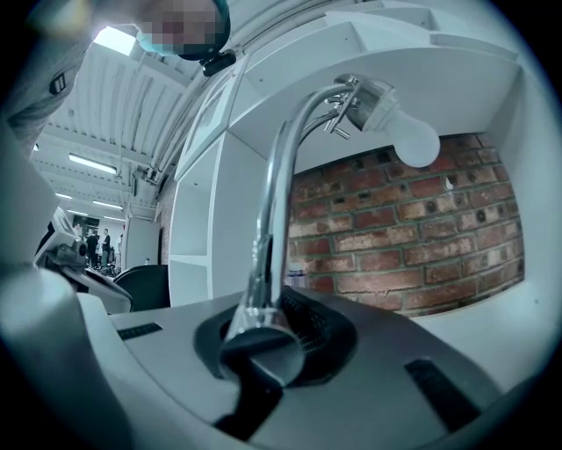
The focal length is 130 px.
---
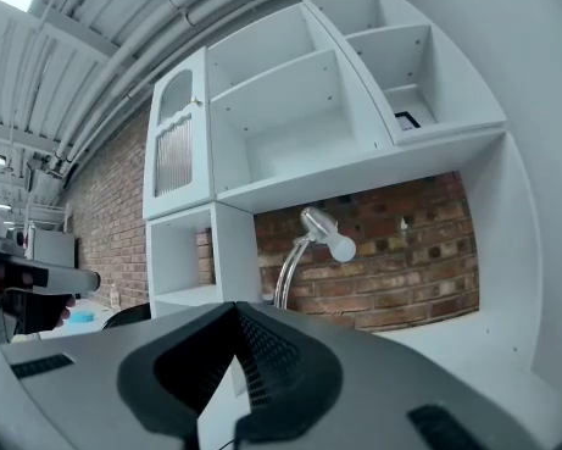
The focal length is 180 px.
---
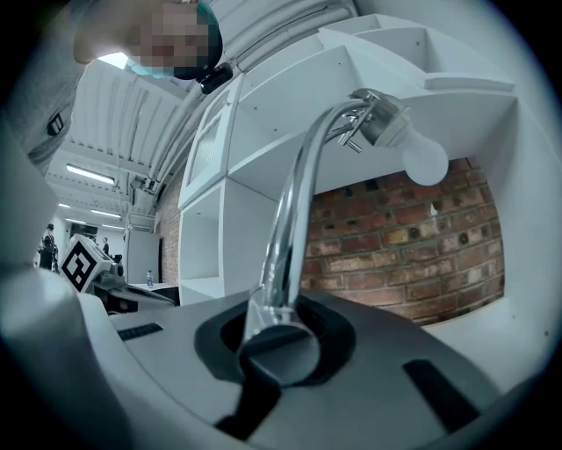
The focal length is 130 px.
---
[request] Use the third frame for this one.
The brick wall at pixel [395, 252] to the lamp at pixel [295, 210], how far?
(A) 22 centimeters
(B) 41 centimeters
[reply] B
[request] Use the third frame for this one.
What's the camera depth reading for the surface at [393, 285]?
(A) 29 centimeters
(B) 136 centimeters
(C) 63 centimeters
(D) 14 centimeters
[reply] A
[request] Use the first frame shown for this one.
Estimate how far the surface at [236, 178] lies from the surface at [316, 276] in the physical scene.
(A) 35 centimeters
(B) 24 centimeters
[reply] A
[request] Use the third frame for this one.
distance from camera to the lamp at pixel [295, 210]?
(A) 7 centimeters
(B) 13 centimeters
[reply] A
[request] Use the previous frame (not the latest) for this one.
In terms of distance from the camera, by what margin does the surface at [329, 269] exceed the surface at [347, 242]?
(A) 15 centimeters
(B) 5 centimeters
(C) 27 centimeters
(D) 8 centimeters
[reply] C
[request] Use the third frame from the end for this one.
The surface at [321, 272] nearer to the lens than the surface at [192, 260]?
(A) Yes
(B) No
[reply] B
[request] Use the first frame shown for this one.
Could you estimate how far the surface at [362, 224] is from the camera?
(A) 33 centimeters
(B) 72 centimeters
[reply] A
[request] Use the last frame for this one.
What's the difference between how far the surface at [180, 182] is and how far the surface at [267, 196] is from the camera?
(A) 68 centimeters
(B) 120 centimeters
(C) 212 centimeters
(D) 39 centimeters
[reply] B
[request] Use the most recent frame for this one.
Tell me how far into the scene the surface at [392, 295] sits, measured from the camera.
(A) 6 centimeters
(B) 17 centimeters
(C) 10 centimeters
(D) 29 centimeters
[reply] D
